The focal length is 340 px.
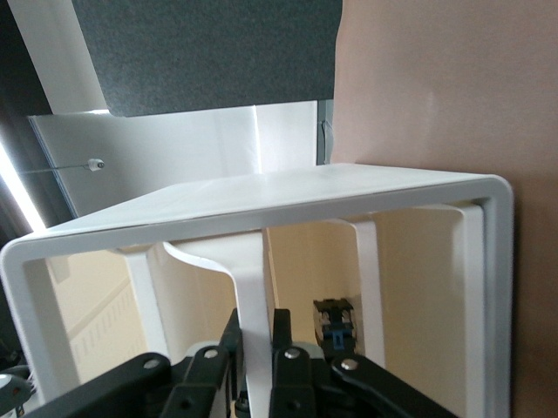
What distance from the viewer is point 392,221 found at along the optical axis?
0.741ft

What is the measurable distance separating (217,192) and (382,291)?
0.580ft

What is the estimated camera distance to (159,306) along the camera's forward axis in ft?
0.657

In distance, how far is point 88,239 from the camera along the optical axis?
7.43 inches

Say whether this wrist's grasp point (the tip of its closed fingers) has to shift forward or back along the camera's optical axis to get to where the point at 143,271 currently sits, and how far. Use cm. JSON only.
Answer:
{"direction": "forward", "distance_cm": 2.9}

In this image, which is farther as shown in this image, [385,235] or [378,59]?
[378,59]

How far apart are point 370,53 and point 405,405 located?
0.411m

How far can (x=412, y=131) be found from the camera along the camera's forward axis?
1.073 ft

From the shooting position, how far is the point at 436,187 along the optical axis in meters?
0.192

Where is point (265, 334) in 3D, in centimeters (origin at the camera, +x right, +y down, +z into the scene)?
(-0.7, 5.2, 14.2)

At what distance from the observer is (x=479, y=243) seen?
205 mm

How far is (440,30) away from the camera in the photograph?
0.862 ft

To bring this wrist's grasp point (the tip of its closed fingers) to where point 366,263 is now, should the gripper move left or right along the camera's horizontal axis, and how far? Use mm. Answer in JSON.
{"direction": "right", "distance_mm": 61}

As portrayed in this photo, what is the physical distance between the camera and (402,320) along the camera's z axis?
26.1 cm

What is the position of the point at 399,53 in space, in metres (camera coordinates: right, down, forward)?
(0.118, -0.159, 0.335)

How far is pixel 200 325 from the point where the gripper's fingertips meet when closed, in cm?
12.5

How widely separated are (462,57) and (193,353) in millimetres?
258

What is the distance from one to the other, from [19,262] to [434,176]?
0.254m

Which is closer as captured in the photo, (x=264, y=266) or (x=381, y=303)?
(x=264, y=266)

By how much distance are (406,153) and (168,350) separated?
28.1 centimetres

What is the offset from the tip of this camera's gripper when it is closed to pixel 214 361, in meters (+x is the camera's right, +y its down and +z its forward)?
(-0.013, -0.012, -0.051)

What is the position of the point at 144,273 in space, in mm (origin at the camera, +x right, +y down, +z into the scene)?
(-79, 35, 194)

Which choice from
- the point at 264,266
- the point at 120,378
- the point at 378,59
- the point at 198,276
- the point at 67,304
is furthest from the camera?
the point at 378,59

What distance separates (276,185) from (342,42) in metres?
0.336

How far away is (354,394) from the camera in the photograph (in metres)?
0.101

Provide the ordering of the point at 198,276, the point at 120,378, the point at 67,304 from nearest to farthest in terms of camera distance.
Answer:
1. the point at 120,378
2. the point at 67,304
3. the point at 198,276

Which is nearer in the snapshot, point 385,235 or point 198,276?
point 385,235
